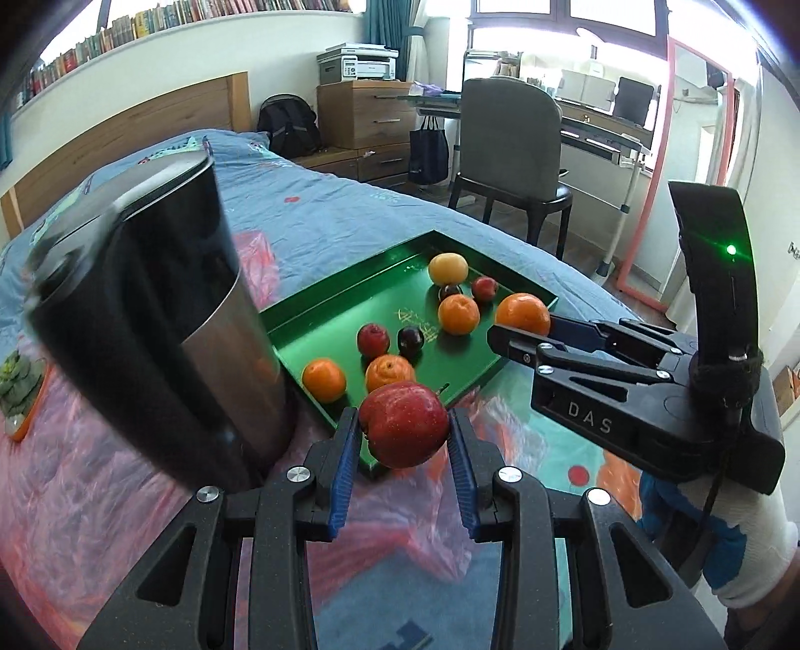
Prompt: Could you estimate the x, y, z coordinates of the kettle relative to the camera? I'd like them in millimetres, and the axes are x right, y down, z forward.
Response: -109, -14, 93

Prompt: Where is the red apple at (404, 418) located with respect to the camera? Answer as x, y, z in millimetres, with axes x right, y down, z forward.
Response: 1, 28, 103

